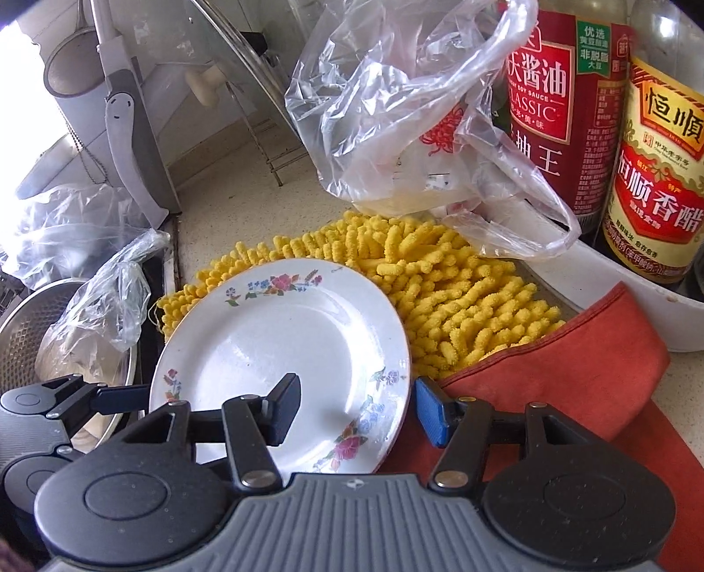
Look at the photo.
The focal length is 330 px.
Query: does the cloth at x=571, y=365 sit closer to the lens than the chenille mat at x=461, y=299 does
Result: Yes.
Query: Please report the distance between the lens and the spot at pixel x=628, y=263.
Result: 12.5cm.
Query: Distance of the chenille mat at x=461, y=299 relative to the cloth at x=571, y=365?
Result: 7.4cm.
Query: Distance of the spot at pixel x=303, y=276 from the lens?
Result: 21.9cm.
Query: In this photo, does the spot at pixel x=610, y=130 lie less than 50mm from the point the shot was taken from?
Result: No.
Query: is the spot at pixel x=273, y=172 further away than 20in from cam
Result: No.
